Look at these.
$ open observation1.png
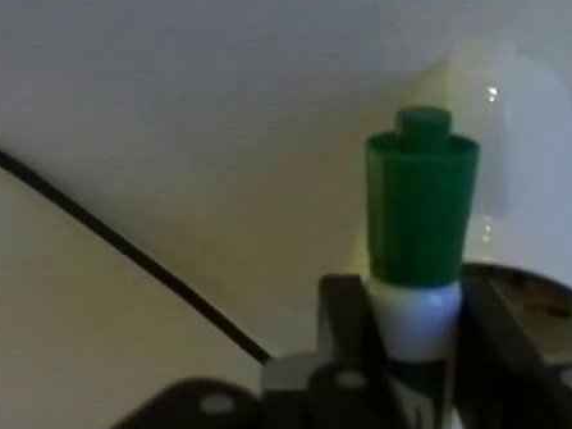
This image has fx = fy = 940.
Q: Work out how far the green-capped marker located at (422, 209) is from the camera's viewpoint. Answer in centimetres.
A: The depth is 14.8 centimetres.
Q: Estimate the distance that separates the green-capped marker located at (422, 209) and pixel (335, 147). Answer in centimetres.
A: Estimated: 22.5 centimetres.
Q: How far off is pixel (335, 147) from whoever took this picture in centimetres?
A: Maybe 37.1 centimetres.
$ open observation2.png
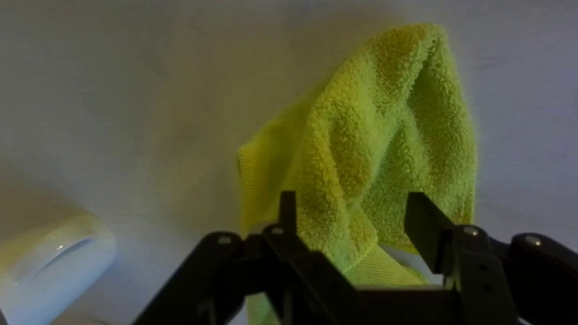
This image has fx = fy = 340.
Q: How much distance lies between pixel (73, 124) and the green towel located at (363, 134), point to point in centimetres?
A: That's roughly 26.6 centimetres.
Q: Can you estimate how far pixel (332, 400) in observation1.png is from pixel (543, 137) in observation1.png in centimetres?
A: Roughly 19.0 centimetres.
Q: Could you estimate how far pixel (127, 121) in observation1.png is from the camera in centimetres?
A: Looks like 38.0 centimetres.
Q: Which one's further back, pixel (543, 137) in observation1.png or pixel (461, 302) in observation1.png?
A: Pixel (543, 137) in observation1.png is further away.
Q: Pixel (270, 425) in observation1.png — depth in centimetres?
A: The camera is 12.6 centimetres from pixel (270, 425) in observation1.png.
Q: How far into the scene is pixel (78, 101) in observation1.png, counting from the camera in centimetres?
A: Roughly 37.8 centimetres from the viewpoint.
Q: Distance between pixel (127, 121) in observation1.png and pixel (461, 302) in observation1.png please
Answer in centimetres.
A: About 24.4 centimetres, straight-line.
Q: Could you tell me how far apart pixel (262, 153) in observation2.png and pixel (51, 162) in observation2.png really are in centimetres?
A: Estimated: 24.5 centimetres.
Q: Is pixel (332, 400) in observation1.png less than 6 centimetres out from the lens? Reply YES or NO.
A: NO
